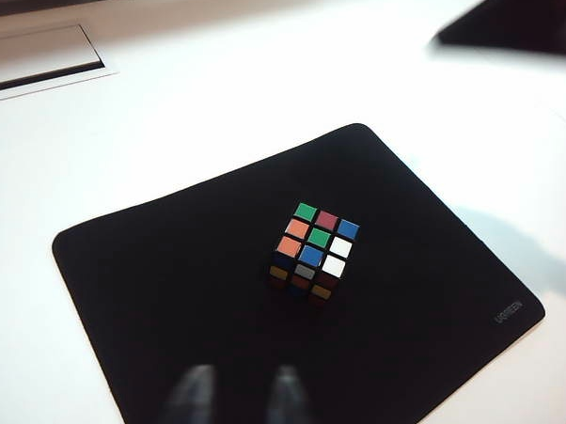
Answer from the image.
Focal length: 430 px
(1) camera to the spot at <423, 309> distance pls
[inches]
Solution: Roughly 15.1 inches
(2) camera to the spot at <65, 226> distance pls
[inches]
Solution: Roughly 15.0 inches
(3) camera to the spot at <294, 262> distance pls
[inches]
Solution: Roughly 13.1 inches
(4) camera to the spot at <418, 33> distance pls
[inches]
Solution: Roughly 26.2 inches
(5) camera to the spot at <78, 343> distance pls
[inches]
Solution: Roughly 12.9 inches
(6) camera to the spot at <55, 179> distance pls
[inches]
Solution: Roughly 16.1 inches
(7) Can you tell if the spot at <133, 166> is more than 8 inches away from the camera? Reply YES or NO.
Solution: YES
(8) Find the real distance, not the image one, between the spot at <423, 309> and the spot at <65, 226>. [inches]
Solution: Roughly 12.9 inches
